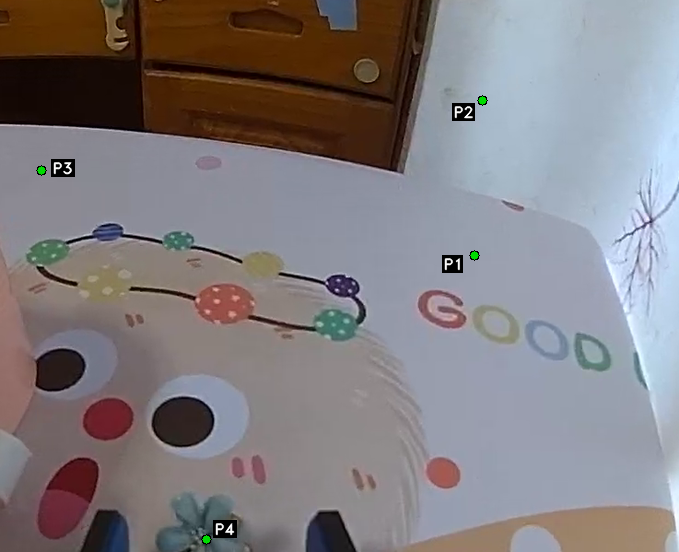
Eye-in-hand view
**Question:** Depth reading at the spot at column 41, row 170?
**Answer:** about 249 mm

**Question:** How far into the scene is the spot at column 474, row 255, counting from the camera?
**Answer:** about 242 mm

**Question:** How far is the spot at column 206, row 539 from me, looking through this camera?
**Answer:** about 116 mm

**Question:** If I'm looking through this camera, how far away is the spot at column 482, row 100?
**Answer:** about 329 mm

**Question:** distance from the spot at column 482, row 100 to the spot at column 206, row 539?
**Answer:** about 297 mm

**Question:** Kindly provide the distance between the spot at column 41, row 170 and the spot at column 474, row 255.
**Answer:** about 208 mm

